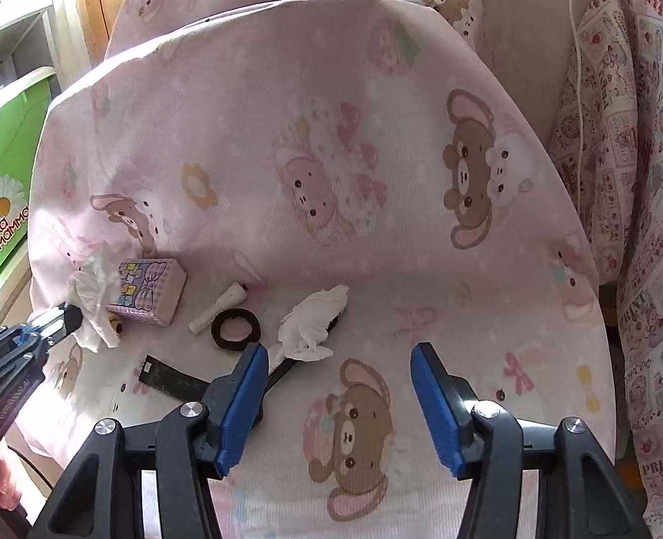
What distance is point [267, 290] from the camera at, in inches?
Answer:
9.5 inches
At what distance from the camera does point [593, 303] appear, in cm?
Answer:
17.7 centimetres
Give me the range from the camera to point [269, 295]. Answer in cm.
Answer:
23.8 centimetres
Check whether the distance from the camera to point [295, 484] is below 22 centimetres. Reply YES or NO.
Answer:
YES
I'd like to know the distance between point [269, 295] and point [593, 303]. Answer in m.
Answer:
0.257 metres
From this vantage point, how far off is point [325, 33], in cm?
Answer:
12.3 centimetres
